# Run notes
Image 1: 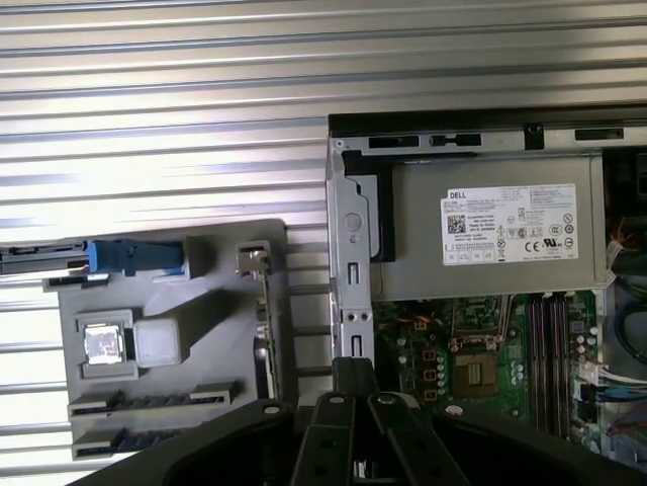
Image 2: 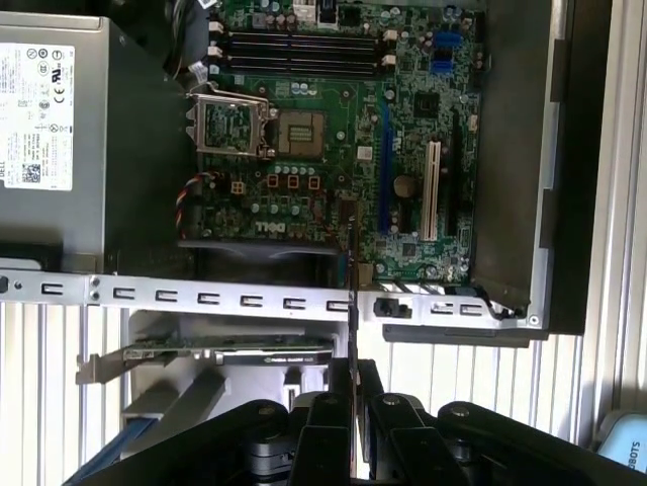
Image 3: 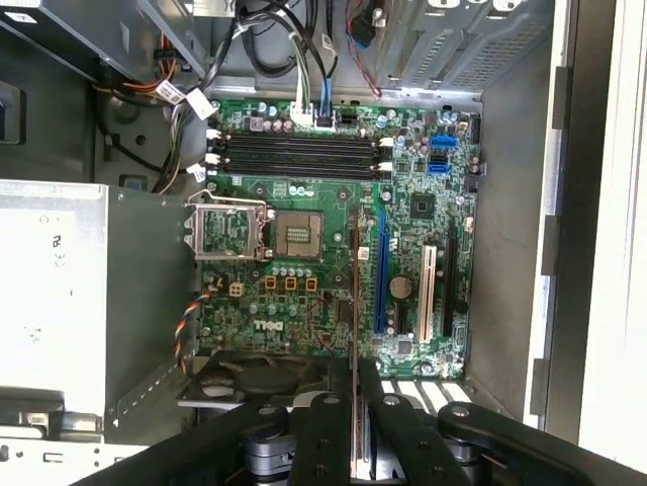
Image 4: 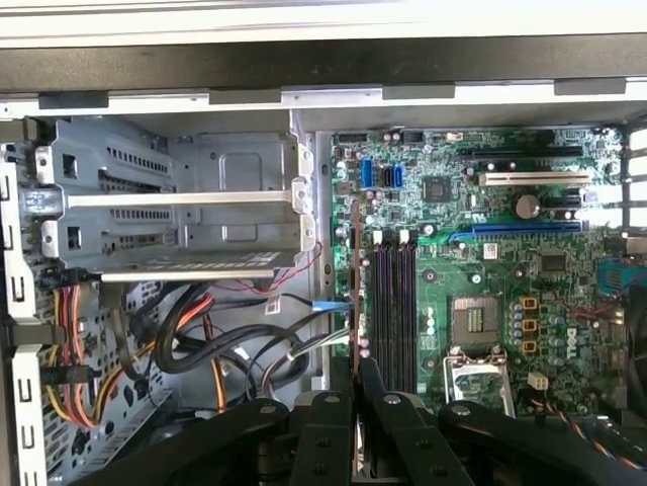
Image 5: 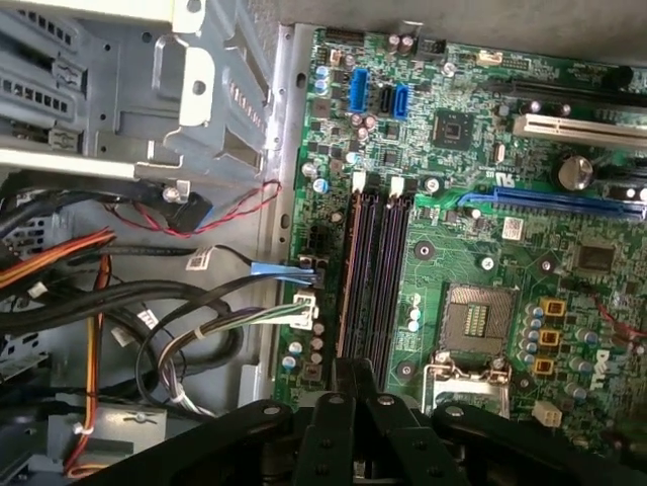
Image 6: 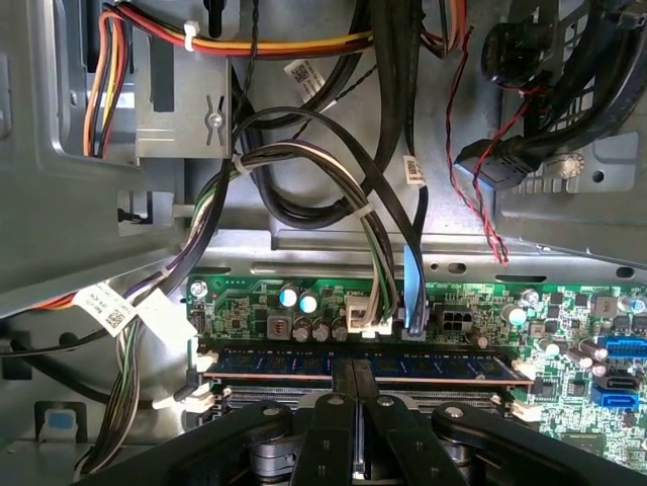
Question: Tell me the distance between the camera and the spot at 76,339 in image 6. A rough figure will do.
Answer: 8 in

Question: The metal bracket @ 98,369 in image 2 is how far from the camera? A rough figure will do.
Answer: 10 in

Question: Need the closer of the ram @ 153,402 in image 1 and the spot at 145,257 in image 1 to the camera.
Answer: the spot at 145,257 in image 1

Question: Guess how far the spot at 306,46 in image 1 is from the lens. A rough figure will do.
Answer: 15 in

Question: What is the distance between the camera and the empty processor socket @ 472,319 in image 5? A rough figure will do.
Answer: 10 in

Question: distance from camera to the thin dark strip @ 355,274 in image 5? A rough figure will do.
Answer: 9 in

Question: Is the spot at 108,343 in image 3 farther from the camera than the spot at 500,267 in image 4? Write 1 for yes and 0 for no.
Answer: 0

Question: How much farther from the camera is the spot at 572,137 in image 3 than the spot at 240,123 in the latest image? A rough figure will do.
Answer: 2 in

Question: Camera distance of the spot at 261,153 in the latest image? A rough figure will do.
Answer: 6 in

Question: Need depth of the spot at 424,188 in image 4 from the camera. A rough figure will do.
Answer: 13 in

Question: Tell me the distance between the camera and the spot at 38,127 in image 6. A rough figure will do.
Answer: 4 in

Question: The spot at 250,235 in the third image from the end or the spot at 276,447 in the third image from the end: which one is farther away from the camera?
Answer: the spot at 250,235 in the third image from the end

